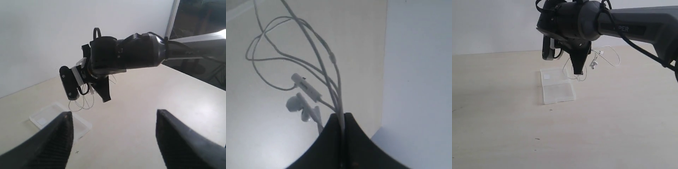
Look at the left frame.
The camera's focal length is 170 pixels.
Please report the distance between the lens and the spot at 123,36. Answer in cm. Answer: The camera is 110.8 cm from the spot at 123,36.
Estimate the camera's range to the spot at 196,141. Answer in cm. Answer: Approximately 7.7 cm.
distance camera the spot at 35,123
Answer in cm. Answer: Roughly 58.5 cm from the viewpoint.
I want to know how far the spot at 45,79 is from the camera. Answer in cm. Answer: Looks like 79.9 cm.
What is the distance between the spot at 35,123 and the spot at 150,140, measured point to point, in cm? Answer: I'd say 38.4 cm.
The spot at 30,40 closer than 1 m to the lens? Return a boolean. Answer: True
